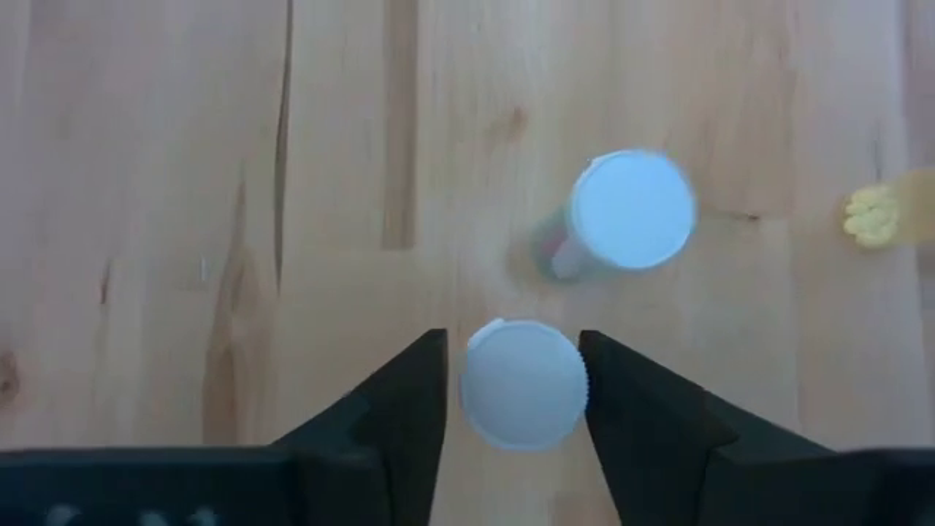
The span of the pinkish bottle at (621, 219) from edge to edge is 3 centimeters.
The distance from the camera to the pinkish bottle at (621, 219) is 10 centimeters.
In camera coordinates, the white-capped bottle at (525, 383) has a depth of 9 centimeters.
